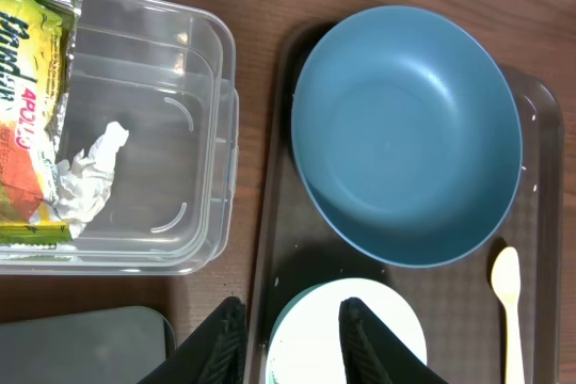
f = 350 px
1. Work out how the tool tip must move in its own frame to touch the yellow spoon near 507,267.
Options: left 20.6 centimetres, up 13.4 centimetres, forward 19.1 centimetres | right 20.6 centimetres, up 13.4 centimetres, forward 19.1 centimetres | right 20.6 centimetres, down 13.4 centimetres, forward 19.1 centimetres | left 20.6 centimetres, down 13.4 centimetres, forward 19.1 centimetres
right 20.6 centimetres, down 13.4 centimetres, forward 19.1 centimetres
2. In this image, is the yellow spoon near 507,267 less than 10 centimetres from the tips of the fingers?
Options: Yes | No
No
